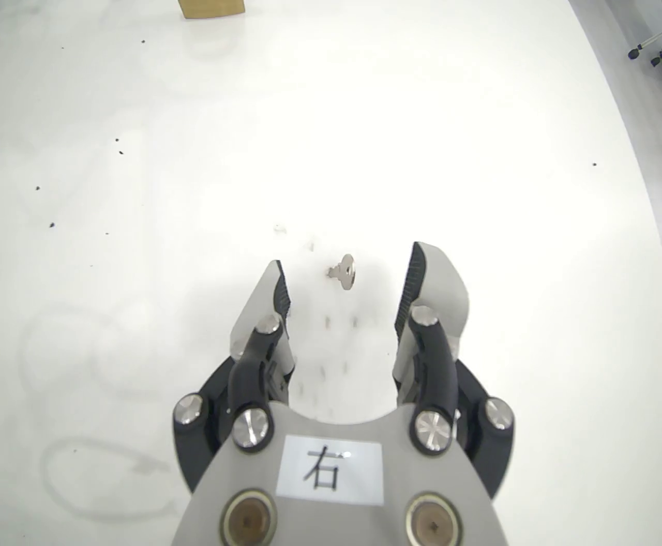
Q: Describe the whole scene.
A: A gripper with two open jaws reaches over a white surface, where a small metal key lies between the jaws. Small dark specks are scattered over the surface, and part of a brownish-yellow object shows at the top edge. A grey floor and some dark casters are visible in the upper right corner.
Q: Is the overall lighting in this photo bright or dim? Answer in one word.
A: Bright
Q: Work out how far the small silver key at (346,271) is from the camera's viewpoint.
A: It's about 6.2 inches away.
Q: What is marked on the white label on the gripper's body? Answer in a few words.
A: The black character 右
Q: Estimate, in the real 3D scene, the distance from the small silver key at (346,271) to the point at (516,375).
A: About 5.6 inches apart.
